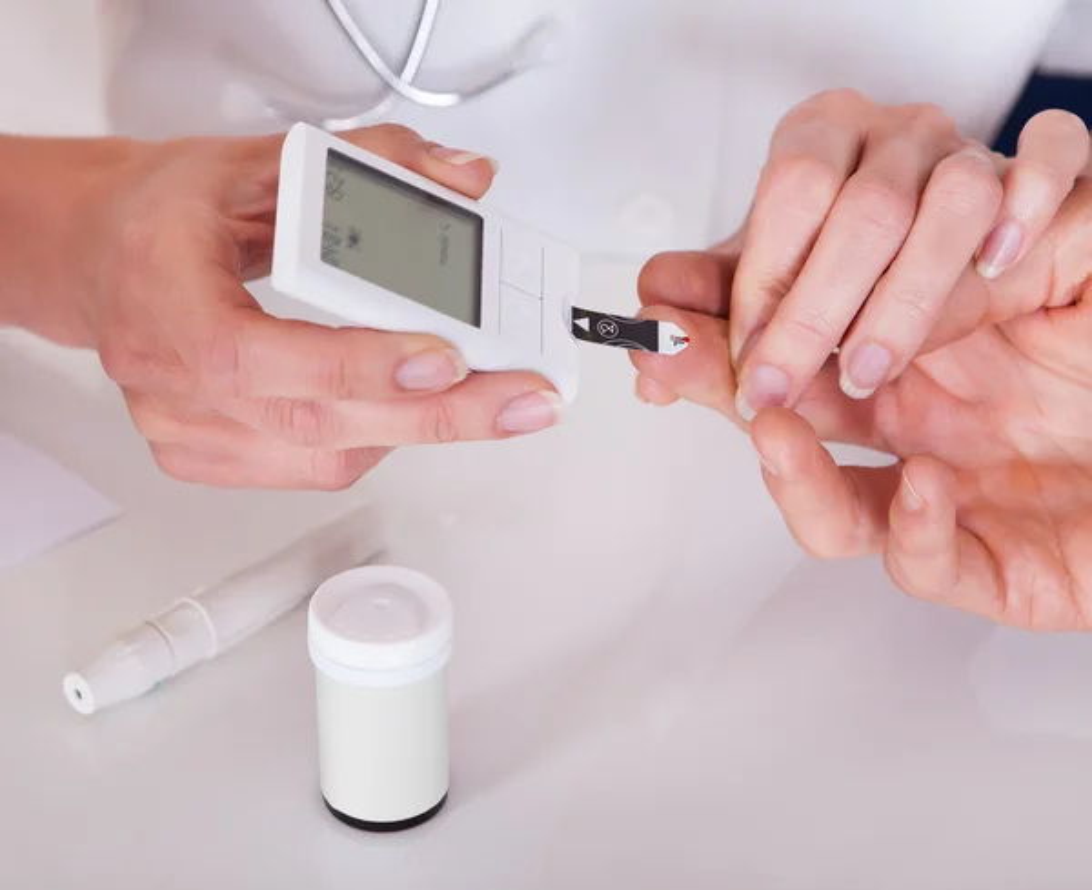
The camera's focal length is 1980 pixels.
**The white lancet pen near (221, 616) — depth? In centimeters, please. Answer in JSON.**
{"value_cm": 46.0}

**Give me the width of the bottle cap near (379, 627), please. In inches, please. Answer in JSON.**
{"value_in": 1.2}

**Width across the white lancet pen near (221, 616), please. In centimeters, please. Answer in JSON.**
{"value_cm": 1.5}

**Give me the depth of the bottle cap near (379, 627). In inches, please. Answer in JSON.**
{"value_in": 16.0}

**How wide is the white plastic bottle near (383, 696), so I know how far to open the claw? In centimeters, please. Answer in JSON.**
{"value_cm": 2.7}

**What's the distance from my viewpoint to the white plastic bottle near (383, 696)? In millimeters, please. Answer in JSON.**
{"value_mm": 405}

